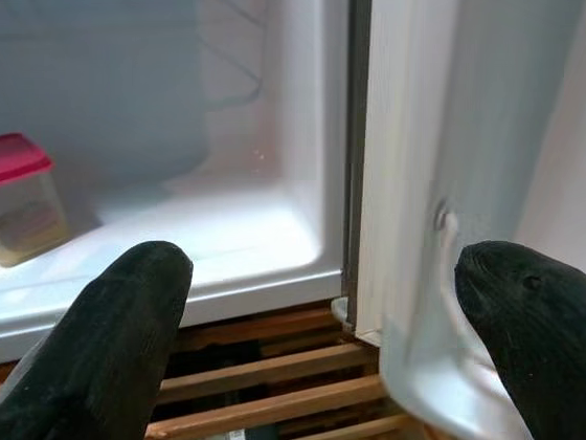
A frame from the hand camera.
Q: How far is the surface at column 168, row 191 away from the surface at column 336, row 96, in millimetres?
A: My estimate is 197 mm.
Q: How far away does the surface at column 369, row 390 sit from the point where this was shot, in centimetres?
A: 27.7 cm from the camera.
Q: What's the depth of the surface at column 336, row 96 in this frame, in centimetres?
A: 25.7 cm.
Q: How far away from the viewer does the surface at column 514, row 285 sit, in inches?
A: The surface at column 514, row 285 sits about 3.1 in away.
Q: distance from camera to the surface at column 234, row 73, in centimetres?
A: Around 40.4 cm.
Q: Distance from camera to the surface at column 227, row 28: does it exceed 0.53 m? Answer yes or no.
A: no
